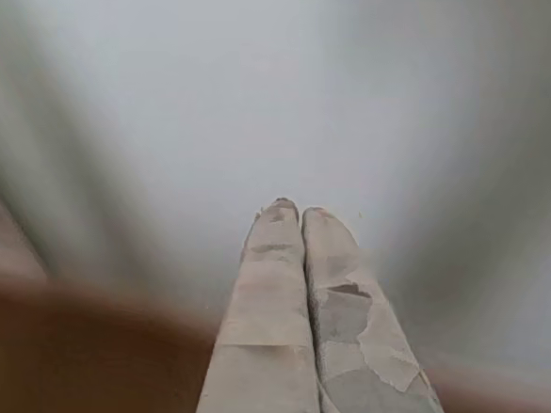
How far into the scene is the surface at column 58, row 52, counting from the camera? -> 490 millimeters
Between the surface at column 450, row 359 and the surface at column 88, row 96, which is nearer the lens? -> The surface at column 88, row 96
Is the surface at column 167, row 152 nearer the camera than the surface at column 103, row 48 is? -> Nope
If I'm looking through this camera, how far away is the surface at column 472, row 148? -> 468 millimeters
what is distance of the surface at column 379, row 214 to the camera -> 566 millimeters
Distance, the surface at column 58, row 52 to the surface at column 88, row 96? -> 47 millimeters
